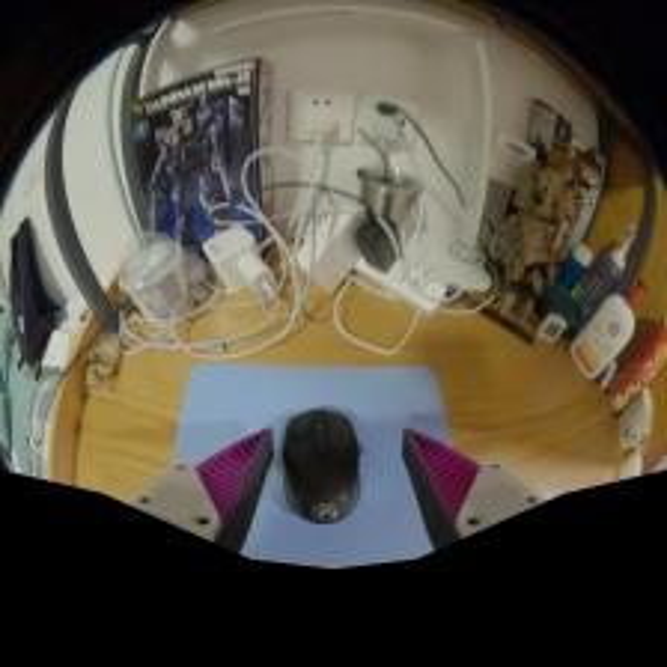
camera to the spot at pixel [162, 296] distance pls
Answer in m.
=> Close to 0.252 meters.
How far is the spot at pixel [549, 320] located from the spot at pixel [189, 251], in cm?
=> About 55.8 centimeters.
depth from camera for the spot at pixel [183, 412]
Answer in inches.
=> Approximately 8.8 inches.
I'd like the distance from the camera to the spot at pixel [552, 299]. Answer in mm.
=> I'd say 318 millimeters.
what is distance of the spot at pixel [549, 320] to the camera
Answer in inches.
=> Estimated at 11.3 inches.
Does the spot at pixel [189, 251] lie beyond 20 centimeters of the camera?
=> Yes
